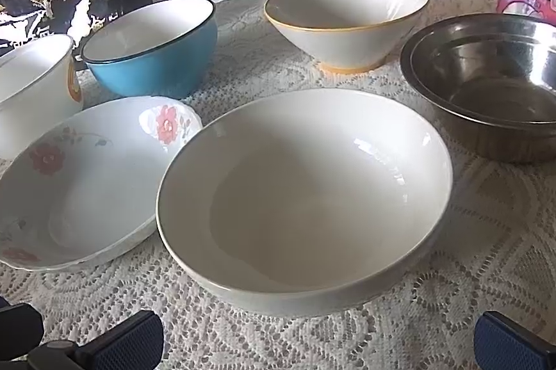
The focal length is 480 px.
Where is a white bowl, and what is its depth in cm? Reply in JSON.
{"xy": [304, 193], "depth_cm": 31.7}
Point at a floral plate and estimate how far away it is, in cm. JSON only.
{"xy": [80, 193], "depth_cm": 36.2}
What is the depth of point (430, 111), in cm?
38.2
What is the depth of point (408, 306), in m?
0.255
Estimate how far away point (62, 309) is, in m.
0.282
